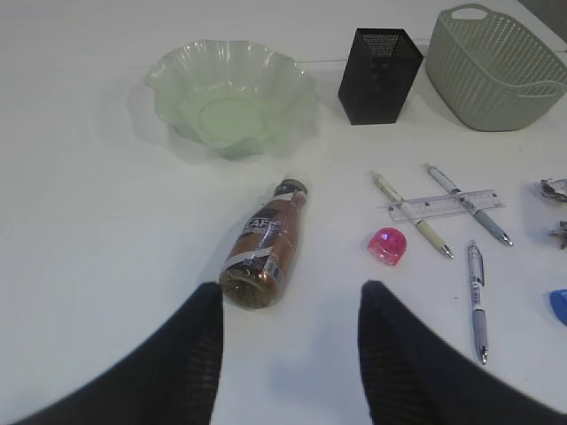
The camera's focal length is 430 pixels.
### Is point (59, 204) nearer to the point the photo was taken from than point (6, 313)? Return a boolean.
false

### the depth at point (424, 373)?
about 0.076 m

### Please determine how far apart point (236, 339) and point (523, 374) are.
about 0.277 m

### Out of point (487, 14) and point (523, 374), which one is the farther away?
point (487, 14)

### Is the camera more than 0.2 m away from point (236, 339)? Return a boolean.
true

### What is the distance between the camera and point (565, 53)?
about 0.876 m

